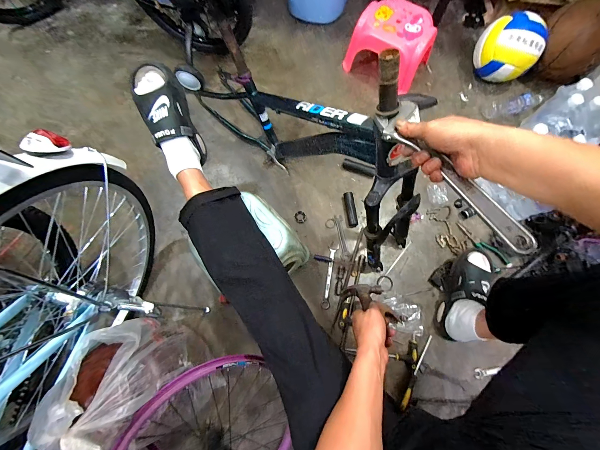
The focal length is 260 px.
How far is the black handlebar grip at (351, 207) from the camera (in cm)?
88.9
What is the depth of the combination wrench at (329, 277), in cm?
83.8
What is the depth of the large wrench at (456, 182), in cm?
36.3
